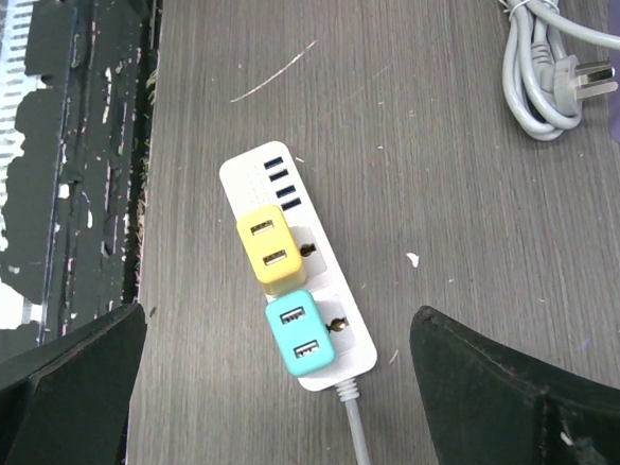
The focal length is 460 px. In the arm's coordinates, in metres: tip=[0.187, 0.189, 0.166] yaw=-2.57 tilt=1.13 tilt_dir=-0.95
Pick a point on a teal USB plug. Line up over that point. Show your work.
Teal USB plug: at (293, 313)
Going straight down, the gripper lands at: (293, 338)
Gap right in the image ≈ 0.000 m
Gap up in the image ≈ 0.012 m
Image right, in the arm's axes = (cos(yaw), sin(yaw)) = (cos(-2.57), sin(-2.57)) = (-0.841, -0.541)
Image up, in the arm's axes = (-sin(yaw), cos(yaw)) = (0.541, -0.841)
Move = gap right × image right + gap up × image up = 0.000 × (-0.841, -0.541) + 0.012 × (0.541, -0.841) = (0.006, -0.010) m
Goal = tip + move = (0.187, 0.189) + (0.006, -0.010) = (0.193, 0.179) m
Length of the move = √(0.006² + (-0.010)²) = 0.012 m
Lined up to begin with (within 0.02 m)? 0.012 < 0.02, so yes
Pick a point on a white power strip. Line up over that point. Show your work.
White power strip: at (259, 175)
Going straight down, the gripper lands at: (293, 338)
Gap right in the image ≈ -0.024 m
Gap up in the image ≈ 0.108 m
Image right, in the arm's axes = (cos(yaw), sin(yaw)) = (cos(-2.57), sin(-2.57)) = (-0.841, -0.541)
Image up, in the arm's axes = (-sin(yaw), cos(yaw)) = (0.541, -0.841)
Move = gap right × image right + gap up × image up = -0.024 × (-0.841, -0.541) + 0.108 × (0.541, -0.841) = (0.079, -0.078) m
Goal = tip + move = (0.187, 0.189) + (0.079, -0.078) = (0.266, 0.111) m
Length of the move = √(0.079² + (-0.078)²) = 0.111 m
Lined up to begin with (within 0.02 m)? 0.111 ≥ 0.02, so no
